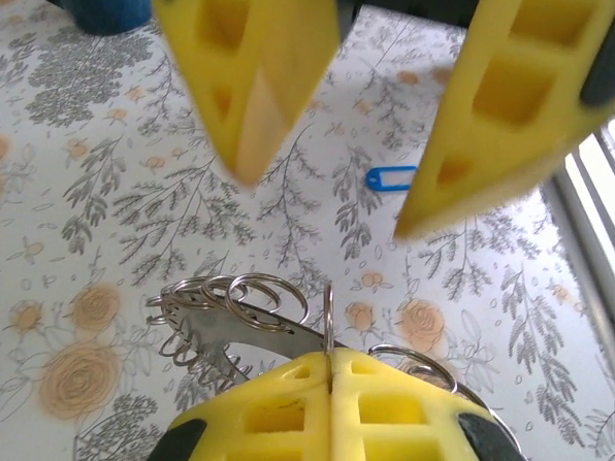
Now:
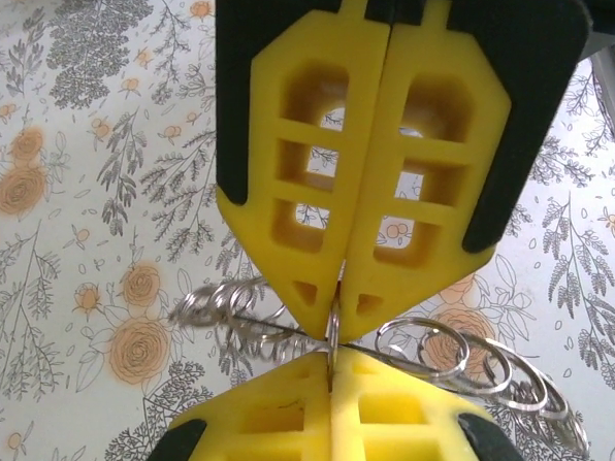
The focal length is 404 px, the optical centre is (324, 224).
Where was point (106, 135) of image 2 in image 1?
[82, 155]
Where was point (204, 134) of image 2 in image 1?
[189, 169]
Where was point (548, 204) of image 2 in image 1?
[505, 271]
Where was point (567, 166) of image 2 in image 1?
[519, 241]
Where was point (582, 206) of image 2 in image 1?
[533, 275]
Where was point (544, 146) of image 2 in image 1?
[501, 222]
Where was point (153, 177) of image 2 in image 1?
[127, 201]
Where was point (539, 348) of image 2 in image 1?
[502, 400]
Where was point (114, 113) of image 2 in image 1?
[94, 137]
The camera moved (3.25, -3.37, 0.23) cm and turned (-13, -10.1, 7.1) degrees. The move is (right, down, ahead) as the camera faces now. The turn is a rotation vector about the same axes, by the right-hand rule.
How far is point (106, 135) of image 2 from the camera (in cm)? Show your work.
Match in image 1: (82, 155)
Lens distortion: small
Corrected for the turn = (82, 155) rotated by (13, 10.1, -7.1) degrees = (148, 92)
Shift in y = 92 - 135 = -43 px
Pixels from centre = 92 - 224 = -132 px
Depth = (focal length * move down - pixels from centre * move ahead) / shift = (404 * (-3.37) - (-132) * 0.23) / (-43) = (-1361.48 - (-30.36)) / (-43) = -1331.12 / (-43) = 31.0 cm
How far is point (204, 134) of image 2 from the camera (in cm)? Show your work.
Match in image 1: (189, 169)
Lens distortion: small
Corrected for the turn = (189, 169) rotated by (13, 10.1, -7.1) degrees = (248, 89)
Shift in y = 89 - 134 = -45 px
Pixels from centre = 89 - 224 = -135 px
Depth = (focal length * move down - pixels from centre * move ahead) / shift = (404 * (-3.37) - (-135) * 0.23) / (-45) = (-1361.48 - (-31.05)) / (-45) = -1330.43 / (-45) = 29.6 cm
